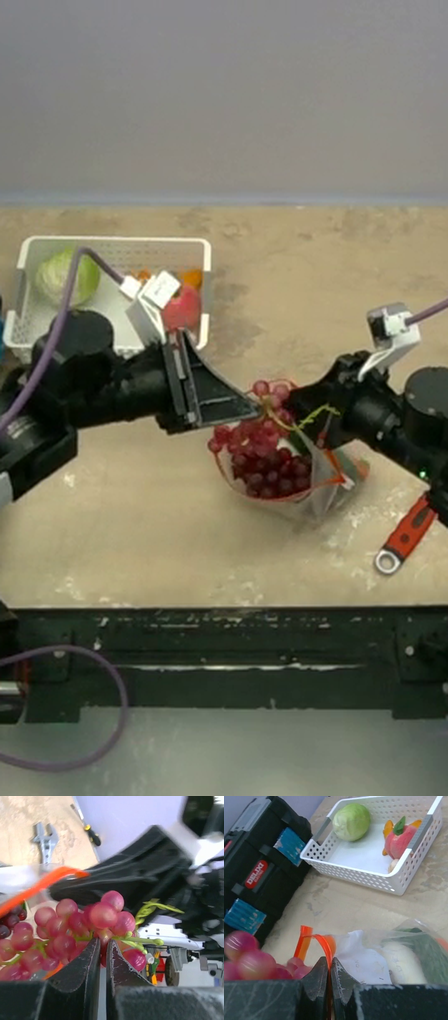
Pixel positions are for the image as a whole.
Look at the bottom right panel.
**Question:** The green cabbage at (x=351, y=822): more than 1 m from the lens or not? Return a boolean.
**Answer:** false

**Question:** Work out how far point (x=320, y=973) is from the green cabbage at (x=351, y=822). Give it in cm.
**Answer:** 46.2 cm

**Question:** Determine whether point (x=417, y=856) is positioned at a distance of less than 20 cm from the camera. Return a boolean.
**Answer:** false

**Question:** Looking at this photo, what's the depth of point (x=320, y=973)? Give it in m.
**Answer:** 0.101 m

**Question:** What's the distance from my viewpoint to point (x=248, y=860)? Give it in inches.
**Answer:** 19.2 in

